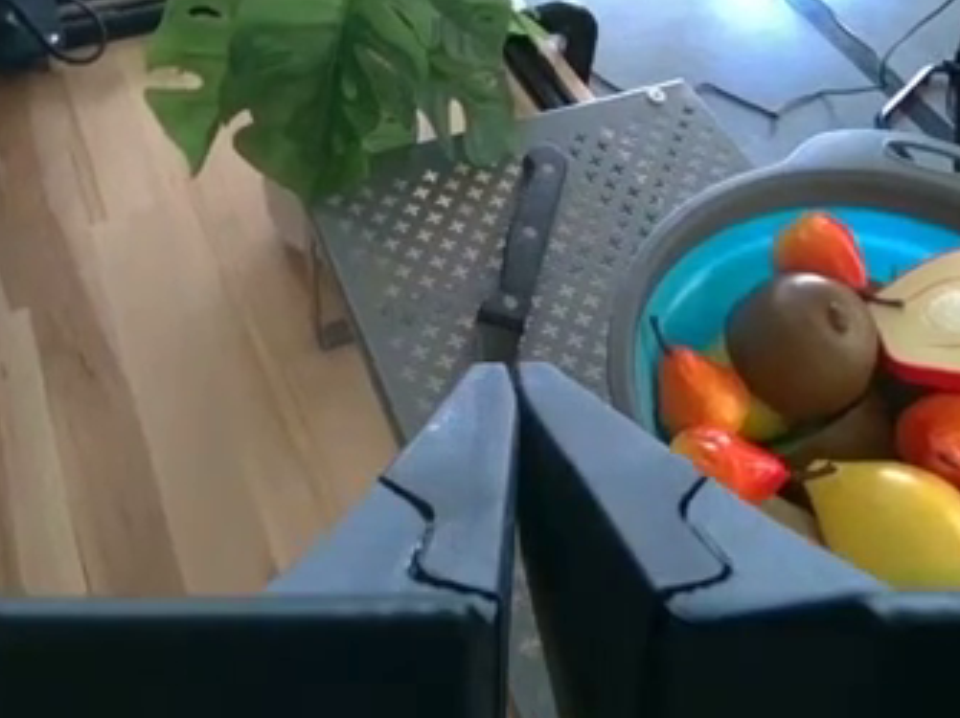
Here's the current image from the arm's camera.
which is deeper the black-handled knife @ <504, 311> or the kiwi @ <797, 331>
The black-handled knife, I'd say.
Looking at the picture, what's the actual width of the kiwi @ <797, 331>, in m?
My estimate is 0.049 meters.
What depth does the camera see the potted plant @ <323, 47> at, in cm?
I'd say 39.8 centimeters.
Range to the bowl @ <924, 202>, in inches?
The bowl @ <924, 202> sits about 13.7 inches away.
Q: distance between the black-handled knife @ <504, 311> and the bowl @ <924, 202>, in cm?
It's about 16.5 centimeters.
